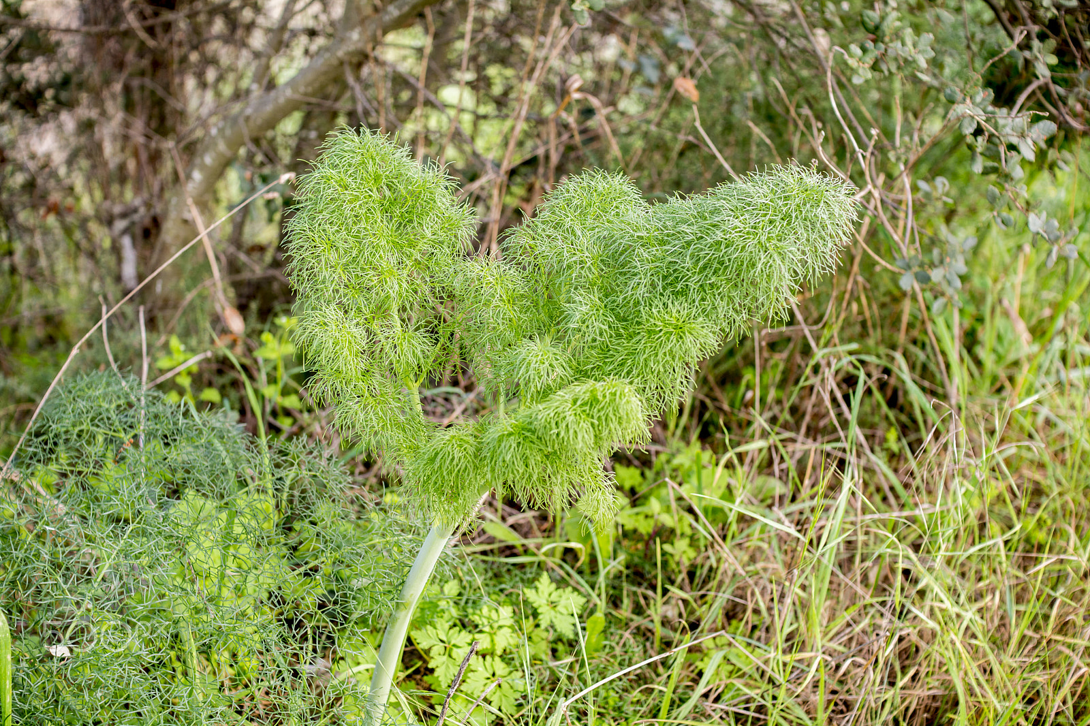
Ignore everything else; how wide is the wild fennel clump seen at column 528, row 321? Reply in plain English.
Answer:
Just about 42.7cm.
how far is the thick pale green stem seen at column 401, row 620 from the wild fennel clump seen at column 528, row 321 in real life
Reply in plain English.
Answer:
Straight line: 26.8cm.
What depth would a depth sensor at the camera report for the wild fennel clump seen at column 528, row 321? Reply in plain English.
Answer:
Roughly 73.8cm from the viewpoint.
